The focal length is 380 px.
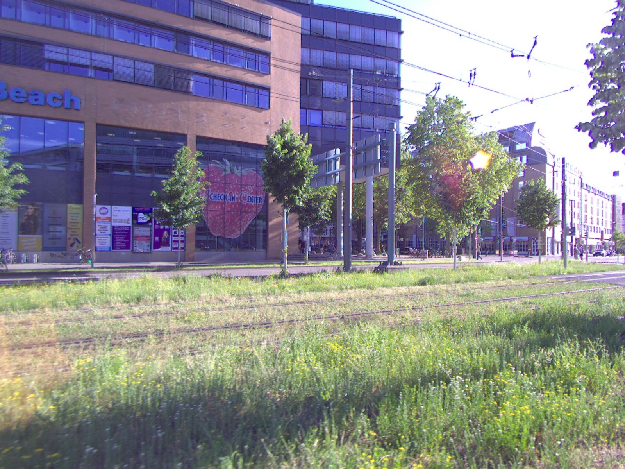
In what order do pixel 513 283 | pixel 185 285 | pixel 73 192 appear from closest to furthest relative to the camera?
pixel 185 285 → pixel 513 283 → pixel 73 192

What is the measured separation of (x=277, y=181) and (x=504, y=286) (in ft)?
32.3

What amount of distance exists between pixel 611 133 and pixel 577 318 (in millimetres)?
3234

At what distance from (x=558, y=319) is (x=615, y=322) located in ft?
2.87

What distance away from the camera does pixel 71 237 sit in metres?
28.7

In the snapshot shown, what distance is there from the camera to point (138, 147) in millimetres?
37281

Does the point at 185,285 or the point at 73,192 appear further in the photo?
the point at 73,192

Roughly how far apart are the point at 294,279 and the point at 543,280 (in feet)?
37.1

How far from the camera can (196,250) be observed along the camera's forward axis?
33043mm

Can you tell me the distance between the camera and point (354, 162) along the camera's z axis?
22.5 m

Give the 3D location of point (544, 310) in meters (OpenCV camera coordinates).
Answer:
(5.14, 1.62, 8.70)

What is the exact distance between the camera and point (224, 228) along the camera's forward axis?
112ft

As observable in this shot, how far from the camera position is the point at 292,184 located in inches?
627

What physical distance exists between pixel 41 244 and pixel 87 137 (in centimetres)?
844

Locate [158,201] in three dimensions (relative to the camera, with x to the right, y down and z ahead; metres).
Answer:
(-10.32, -2.12, 25.31)

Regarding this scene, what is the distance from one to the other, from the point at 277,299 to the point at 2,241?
26809 mm

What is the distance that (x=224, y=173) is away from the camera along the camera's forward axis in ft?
112

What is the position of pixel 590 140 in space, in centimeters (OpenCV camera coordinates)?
(451, -147, 641)

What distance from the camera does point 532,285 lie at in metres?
15.1

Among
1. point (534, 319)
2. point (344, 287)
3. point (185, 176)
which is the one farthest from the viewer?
point (185, 176)

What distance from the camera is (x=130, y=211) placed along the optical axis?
30493 mm

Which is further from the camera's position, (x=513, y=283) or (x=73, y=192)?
(x=73, y=192)

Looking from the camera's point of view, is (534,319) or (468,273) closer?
(534,319)
